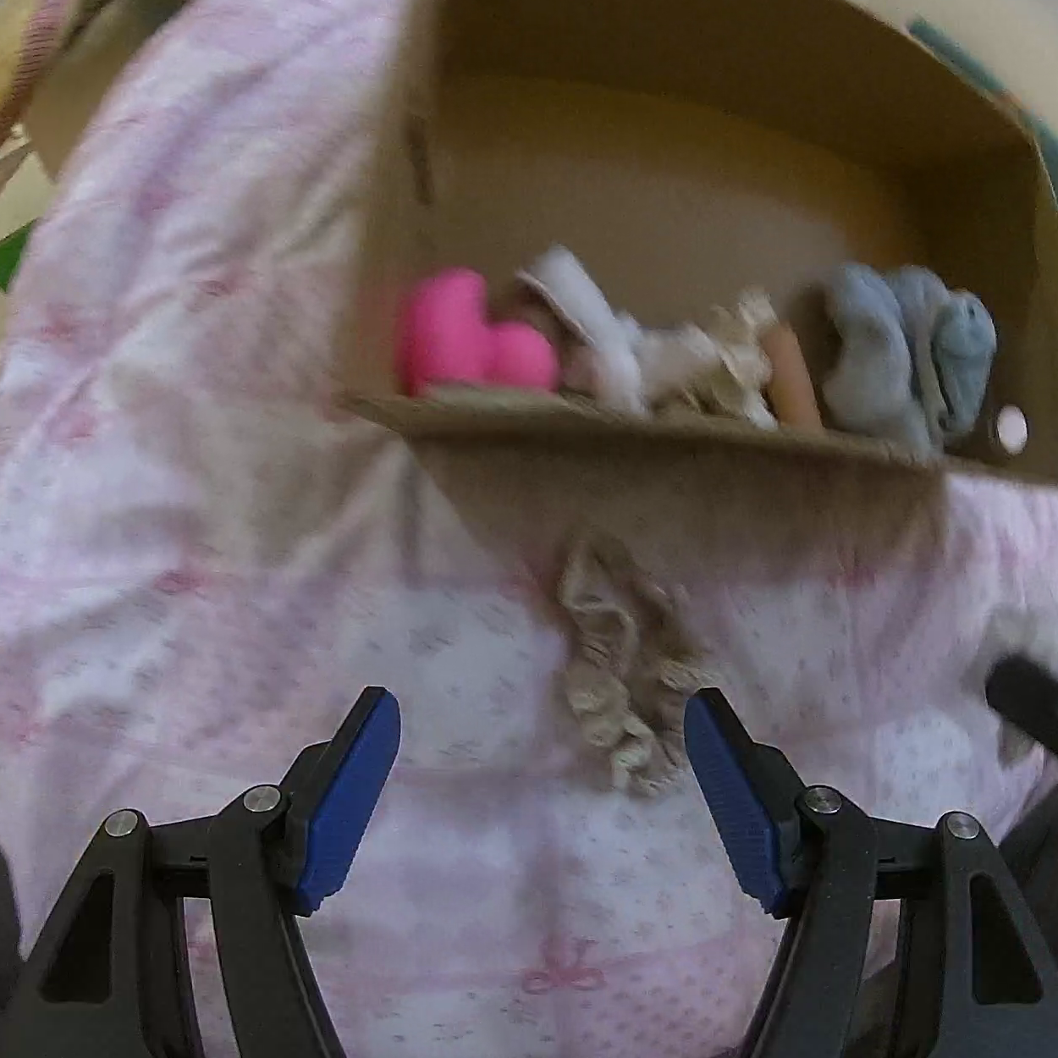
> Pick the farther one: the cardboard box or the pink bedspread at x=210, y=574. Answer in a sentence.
It's the cardboard box.
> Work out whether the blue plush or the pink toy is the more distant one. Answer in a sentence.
That would be the blue plush.
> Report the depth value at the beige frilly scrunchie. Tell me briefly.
15.8 cm from the camera.
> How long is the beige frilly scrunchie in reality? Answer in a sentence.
It's about 8.5 cm long.
